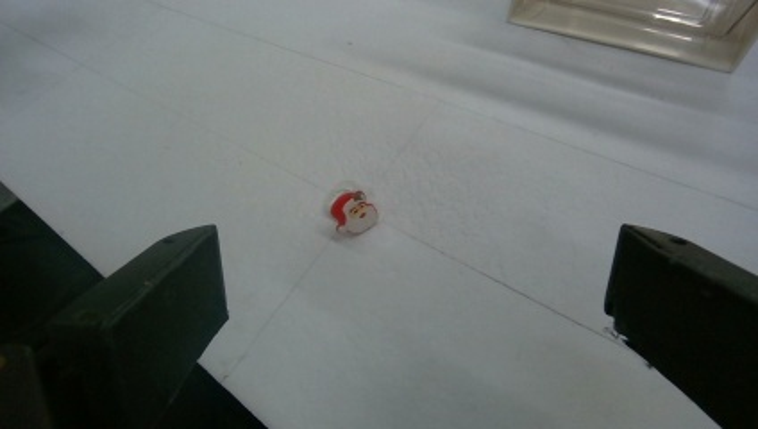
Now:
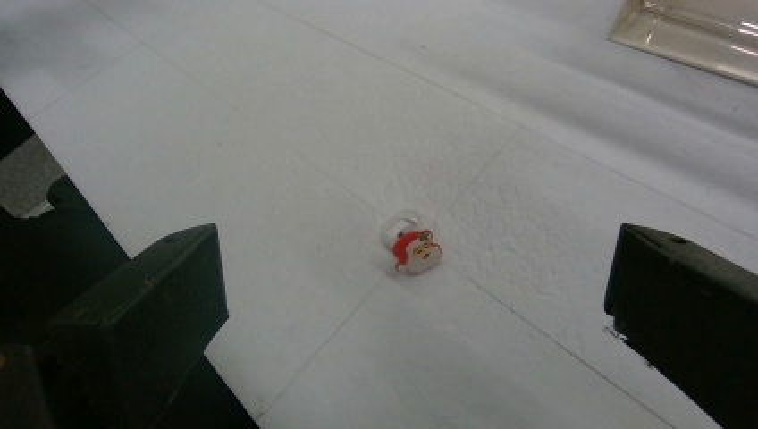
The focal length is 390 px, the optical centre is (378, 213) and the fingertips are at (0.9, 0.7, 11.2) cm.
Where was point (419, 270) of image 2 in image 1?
[359, 231]
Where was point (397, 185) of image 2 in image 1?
[334, 162]
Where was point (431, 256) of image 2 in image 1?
[368, 215]
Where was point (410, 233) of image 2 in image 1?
[344, 195]
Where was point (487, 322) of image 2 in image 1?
[422, 265]
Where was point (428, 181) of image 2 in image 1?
[362, 156]
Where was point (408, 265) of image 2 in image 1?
[347, 226]
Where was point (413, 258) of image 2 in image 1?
[351, 218]
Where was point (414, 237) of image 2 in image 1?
[348, 198]
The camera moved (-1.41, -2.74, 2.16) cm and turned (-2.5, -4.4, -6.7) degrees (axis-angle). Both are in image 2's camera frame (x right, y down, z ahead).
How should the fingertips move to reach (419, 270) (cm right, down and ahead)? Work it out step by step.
Same point in image 1: (359, 231)
Lens distortion: small
Without the rotation = (359, 231) rotated by (2.5, 4.4, 6.7) degrees = (388, 213)
Disparity in y = 213 - 270 = -57 px
Pixels from centre = 213 - 213 = 0 px
Depth = (focal length · move down - pixels from centre · move ahead) / disparity = (390 · (-2.74) - 0 · 2.16) / (-57) = (-1068.6 - 0) / (-57) = -1068.6 / (-57) = 18.7 cm
Right of the camera = (x - centre x) · depth / focal length = (419 - 378) · 18.7 / 390 = 2.0 cm
Down from the camera = (y - centre y) · depth / focal length = (270 - 213) · 18.7 / 390 = 2.7 cm
From the fingertips = (right, down, depth) - fingertips = (2.0, 2.7, 18.7) - (0.9, 0.7, 11.2) = (1.1, 2.0, 7.5) cm
Is that point where the fingertips would close? no
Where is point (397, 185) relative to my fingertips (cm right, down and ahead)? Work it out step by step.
Same point in image 1: (334, 162)
Lens distortion: small
Without the rotation = (334, 162) rotated by (2.5, 4.4, 6.7) degrees = (371, 142)
Disparity in y = 142 - 185 = -43 px
Pixels from centre = 142 - 213 = -71 px
Depth = (focal length · move down - pixels from centre · move ahead) / disparity = (390 · (-2.74) - (-71) · 2.16) / (-43) = (-1068.6 - (-153.36)) / (-43) = -915.24 / (-43) = 21.3 cm
Right of the camera = (x - centre x) · depth / focal length = (397 - 378) · 21.3 / 390 = 1.0 cm
Down from the camera = (y - centre y) · depth / focal length = (185 - 213) · 21.3 / 390 = -1.5 cm
From the fingertips = (right, down, depth) - fingertips = (1.0, -1.5, 21.3) - (0.9, 0.7, 11.2) = (0.1, -2.2, 10.1) cm
Is that point where the fingertips would close? no
